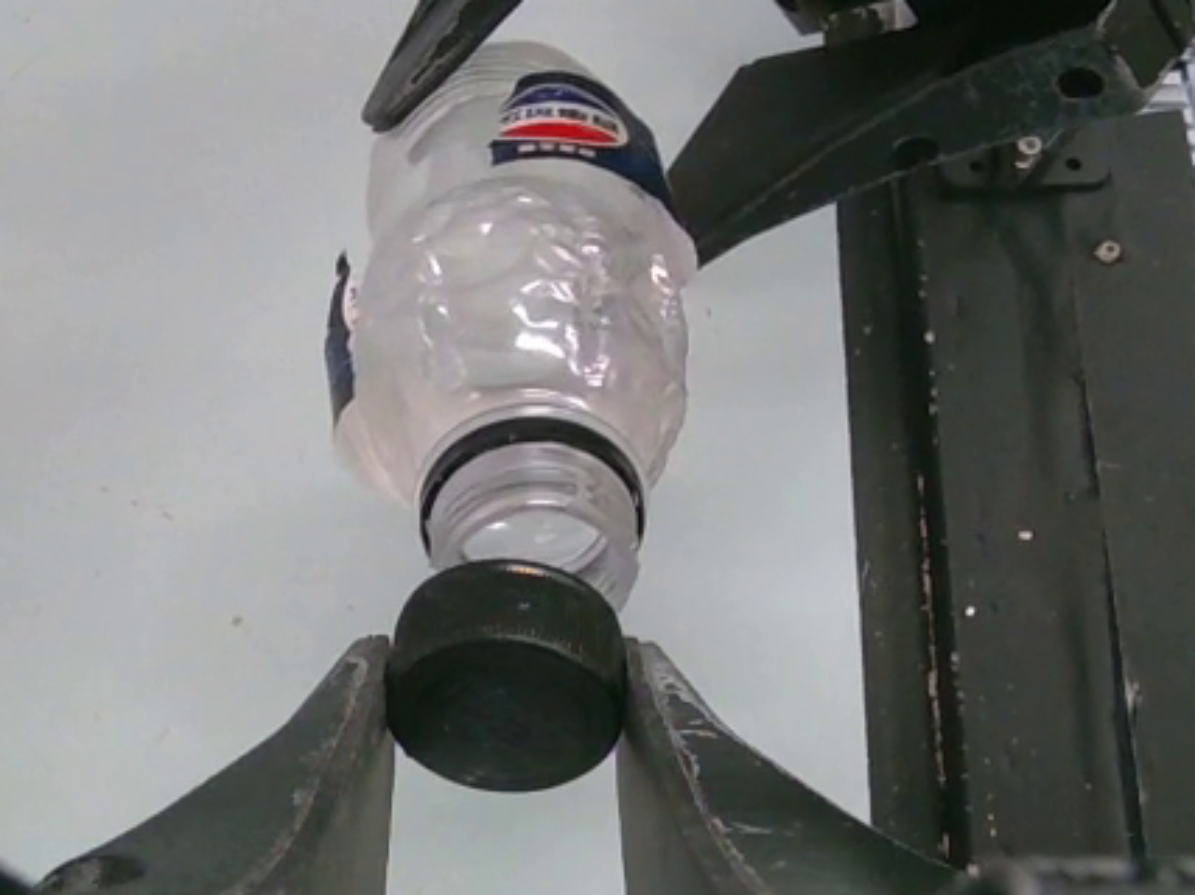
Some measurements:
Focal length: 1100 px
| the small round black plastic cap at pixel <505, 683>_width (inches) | 1.1 |
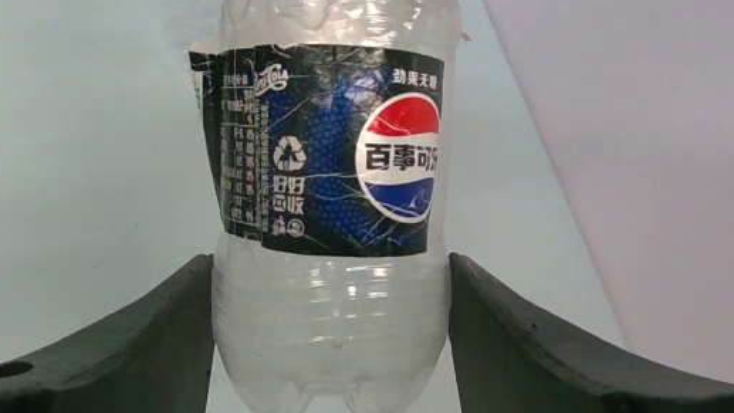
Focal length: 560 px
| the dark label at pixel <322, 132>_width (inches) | 2.1 |
